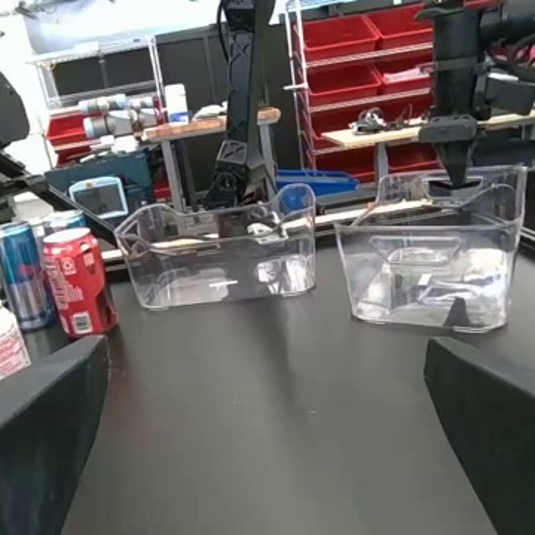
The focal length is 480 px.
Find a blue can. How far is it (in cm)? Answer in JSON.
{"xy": [18, 254], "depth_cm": 60.0}
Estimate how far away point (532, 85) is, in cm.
52.1
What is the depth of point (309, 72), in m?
3.036
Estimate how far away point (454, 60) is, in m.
0.533
